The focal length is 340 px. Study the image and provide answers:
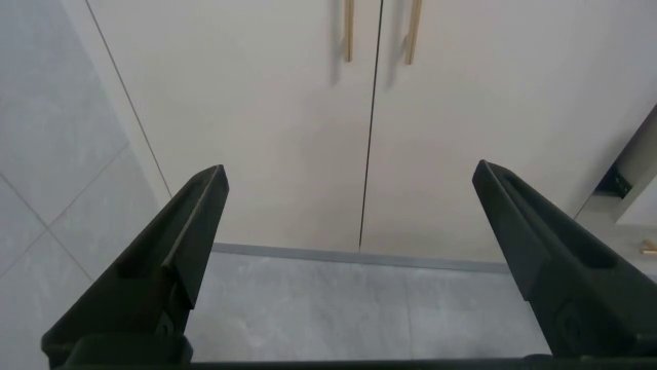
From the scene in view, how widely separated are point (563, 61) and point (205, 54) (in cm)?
47.6

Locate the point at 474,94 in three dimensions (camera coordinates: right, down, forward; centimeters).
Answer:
(20.9, -13.2, 46.9)

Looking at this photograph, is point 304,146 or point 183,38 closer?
point 183,38

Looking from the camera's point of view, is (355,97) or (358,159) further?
(358,159)

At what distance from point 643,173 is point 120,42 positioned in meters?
0.78

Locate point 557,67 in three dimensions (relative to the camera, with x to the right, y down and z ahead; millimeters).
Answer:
(303, -157, 432)

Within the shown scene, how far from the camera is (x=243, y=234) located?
2.410 ft

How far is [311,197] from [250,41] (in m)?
0.30

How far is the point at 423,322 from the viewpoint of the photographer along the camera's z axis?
745mm

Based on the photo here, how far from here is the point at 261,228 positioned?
71.8cm

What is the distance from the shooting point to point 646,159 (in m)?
0.48

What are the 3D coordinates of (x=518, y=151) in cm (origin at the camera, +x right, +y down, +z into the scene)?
(30.5, -5.8, 52.6)

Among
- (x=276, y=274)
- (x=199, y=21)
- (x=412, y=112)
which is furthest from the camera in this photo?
(x=276, y=274)

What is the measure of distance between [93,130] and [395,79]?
46.1cm

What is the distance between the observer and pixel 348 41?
0.41 m

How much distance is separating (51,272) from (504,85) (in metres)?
0.68

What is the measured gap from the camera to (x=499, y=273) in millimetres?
826

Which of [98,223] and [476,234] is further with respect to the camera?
[476,234]

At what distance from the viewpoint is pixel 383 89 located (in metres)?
0.48

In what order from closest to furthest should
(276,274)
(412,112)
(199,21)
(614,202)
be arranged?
(199,21) → (412,112) → (614,202) → (276,274)

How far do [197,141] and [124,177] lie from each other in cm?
15.1

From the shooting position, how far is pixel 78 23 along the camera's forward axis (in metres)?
0.46

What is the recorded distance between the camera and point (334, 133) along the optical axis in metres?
0.54
